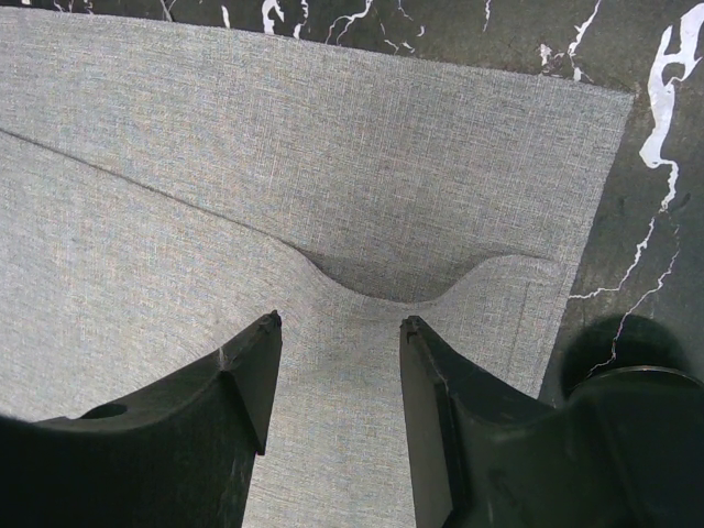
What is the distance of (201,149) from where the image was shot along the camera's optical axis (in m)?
0.216

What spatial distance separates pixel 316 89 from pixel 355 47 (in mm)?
22

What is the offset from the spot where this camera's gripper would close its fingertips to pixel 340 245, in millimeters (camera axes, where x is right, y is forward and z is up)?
(0, 60, 27)

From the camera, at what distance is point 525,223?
185 mm

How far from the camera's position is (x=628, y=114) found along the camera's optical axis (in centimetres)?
16.5

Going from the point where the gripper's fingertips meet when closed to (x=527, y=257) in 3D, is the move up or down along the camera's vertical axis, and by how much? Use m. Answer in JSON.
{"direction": "up", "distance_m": 0.022}

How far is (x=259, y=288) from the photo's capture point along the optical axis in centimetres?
22.7

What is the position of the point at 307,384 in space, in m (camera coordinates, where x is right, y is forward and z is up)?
(-0.022, 0.234, -0.059)

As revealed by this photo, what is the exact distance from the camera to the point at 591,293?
7.32 inches

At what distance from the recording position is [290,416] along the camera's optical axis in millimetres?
243

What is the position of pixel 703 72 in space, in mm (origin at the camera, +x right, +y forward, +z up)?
(117, 155, 64)

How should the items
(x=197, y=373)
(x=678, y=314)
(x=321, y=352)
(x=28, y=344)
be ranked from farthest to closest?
(x=28, y=344) → (x=321, y=352) → (x=678, y=314) → (x=197, y=373)

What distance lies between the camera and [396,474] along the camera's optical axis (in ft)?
0.774

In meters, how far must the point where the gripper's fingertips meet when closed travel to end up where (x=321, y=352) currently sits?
0.082

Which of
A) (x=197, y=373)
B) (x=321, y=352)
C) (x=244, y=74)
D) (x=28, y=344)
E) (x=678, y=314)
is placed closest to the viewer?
(x=197, y=373)

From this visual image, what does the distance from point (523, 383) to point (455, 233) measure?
7.1cm

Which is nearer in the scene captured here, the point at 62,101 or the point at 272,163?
the point at 272,163

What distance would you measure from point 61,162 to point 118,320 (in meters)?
0.085

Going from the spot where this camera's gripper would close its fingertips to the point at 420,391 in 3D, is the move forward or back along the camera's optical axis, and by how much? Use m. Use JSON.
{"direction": "back", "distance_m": 0.053}

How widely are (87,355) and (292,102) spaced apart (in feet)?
0.618

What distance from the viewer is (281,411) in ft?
0.803

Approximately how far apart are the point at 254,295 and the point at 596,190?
0.503 feet

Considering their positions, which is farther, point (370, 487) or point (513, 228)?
point (370, 487)

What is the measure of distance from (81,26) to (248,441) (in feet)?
0.678

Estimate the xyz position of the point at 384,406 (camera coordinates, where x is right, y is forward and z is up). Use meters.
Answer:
(0.016, 0.226, -0.068)

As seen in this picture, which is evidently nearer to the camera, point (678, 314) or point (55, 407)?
point (678, 314)

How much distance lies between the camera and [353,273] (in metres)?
0.211
